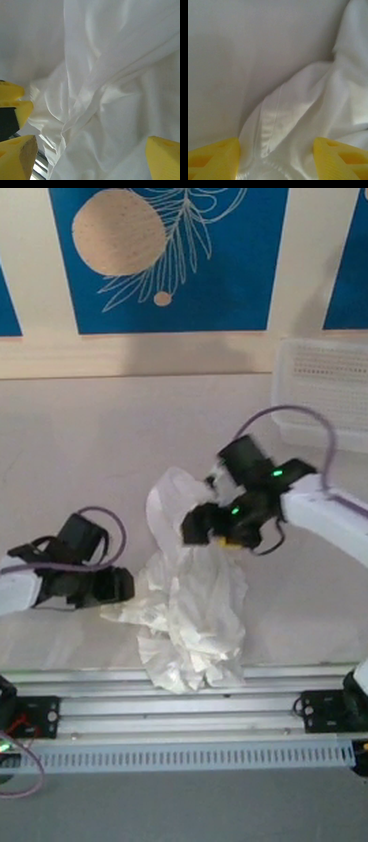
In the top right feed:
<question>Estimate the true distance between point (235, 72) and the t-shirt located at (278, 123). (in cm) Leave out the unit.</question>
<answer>4.3</answer>
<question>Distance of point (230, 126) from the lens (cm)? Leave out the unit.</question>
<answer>9.9</answer>
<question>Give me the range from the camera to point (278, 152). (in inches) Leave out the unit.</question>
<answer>3.9</answer>
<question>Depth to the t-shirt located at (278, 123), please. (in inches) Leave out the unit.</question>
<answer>3.8</answer>
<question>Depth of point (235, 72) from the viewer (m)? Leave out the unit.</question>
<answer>0.093</answer>
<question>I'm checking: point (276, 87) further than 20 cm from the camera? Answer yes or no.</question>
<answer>no</answer>
